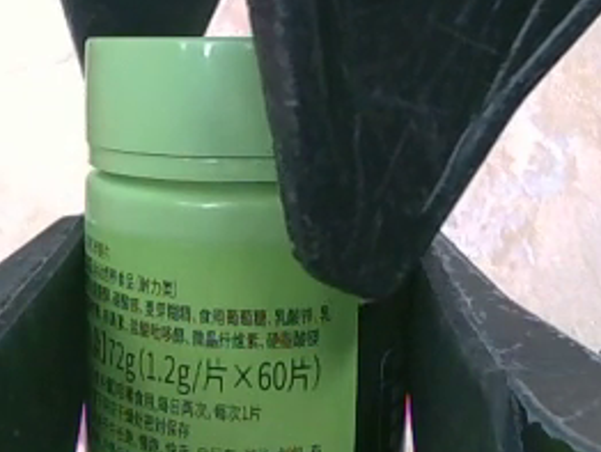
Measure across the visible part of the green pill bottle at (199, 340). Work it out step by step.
Real size ~ 4.2 cm
Edges: (90, 340), (397, 340)
Apparent size = 397 - 90 = 307 px
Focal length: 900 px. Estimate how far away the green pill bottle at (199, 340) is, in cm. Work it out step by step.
Distance = focal length * real size / apparent size = 900 * 4.2 / 307 = 12.3 cm
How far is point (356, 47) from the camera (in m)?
0.087
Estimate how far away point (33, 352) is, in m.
0.108
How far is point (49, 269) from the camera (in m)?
0.119
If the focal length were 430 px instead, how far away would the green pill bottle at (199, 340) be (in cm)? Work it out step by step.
Distance = focal length * real size / apparent size = 430 * 4.2 / 307 = 5.9 cm
